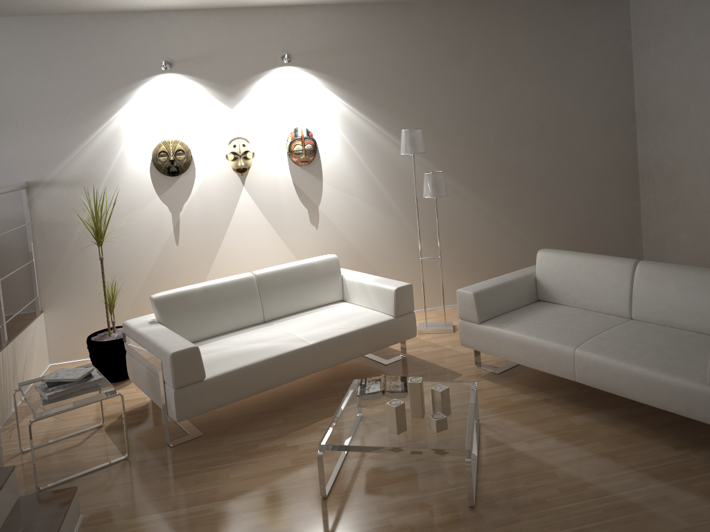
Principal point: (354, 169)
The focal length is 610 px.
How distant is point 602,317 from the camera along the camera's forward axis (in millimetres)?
3793

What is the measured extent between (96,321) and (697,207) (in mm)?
5168

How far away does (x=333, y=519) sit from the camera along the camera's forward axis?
2.66 metres

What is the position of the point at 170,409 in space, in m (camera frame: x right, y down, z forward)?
(-1.01, 1.33, 3.34)

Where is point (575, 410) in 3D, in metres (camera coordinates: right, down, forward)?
(1.25, 1.38, 3.45)

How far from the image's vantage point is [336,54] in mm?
5295

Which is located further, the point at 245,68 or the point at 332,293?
the point at 245,68

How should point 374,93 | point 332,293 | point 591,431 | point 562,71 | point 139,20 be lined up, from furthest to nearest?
point 562,71, point 374,93, point 139,20, point 332,293, point 591,431

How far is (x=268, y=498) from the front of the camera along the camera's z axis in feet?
9.36

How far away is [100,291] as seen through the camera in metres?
4.98

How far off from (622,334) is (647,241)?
279 centimetres

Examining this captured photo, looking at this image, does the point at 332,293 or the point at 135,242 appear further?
the point at 135,242

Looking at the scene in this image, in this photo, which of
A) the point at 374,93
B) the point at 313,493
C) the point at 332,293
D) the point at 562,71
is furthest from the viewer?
the point at 562,71

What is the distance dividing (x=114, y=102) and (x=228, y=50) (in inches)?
40.2

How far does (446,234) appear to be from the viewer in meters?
5.57

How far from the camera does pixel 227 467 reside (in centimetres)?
316

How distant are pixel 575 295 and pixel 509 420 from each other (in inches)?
40.8

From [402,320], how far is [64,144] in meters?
3.02

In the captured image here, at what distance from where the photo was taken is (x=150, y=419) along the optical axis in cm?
379

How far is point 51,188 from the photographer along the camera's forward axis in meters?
4.87

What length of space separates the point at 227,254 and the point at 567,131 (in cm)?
335

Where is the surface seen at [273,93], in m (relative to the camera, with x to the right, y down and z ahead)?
(-0.70, -0.64, 5.20)

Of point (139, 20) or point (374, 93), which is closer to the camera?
point (139, 20)
